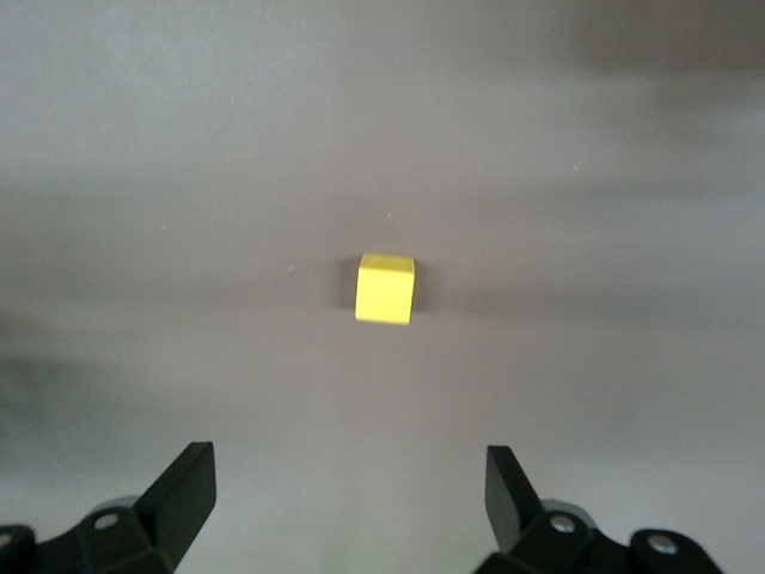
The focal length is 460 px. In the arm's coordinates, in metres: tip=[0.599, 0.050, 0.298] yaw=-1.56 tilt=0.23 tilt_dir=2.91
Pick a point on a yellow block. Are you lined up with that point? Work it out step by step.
Yellow block: at (385, 288)
Going straight down, the gripper lands at: (388, 246)
Error right in the image ≈ -0.001 m
Error up in the image ≈ -0.028 m
Image right, in the arm's axes = (cos(yaw), sin(yaw)) = (cos(-1.56), sin(-1.56)) = (0.011, -1.000)
Image up, in the arm's axes = (-sin(yaw), cos(yaw)) = (1.000, 0.011)
Move = error right × image right + error up × image up = -0.001 × (0.011, -1.000) + (-0.028) × (1.000, 0.011) = (-0.028, 0.001) m
Target = tip + move = (0.599, 0.050) + (-0.028, 0.001) = (0.571, 0.051) m
Distance to move = √((-0.028)² + 0.001²) = 0.028 m
Lined up (within 0.02 m)? 0.028 ≥ 0.02, so no
